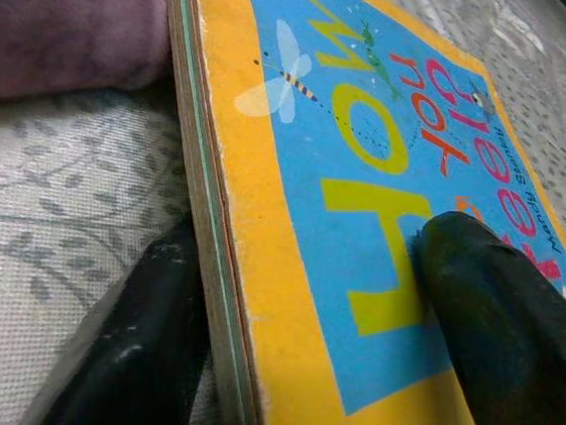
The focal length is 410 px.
point <456, 304> range from camera: 79 millimetres
point <376, 410> range from camera: 74 millimetres
point <35, 9> depth estimate: 71 millimetres
